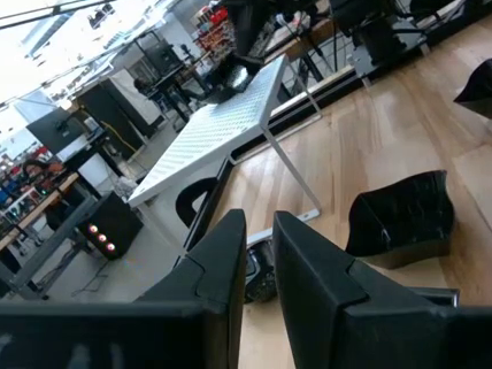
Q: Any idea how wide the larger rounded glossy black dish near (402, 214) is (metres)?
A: 0.088 m.
